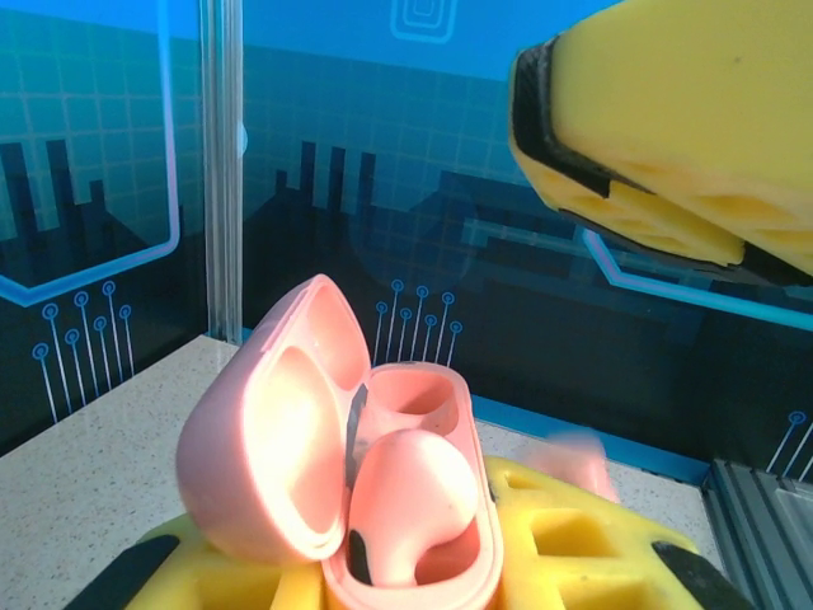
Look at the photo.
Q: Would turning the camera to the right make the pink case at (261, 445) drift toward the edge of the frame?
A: yes
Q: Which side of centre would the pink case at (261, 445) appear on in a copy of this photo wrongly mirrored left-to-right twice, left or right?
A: left
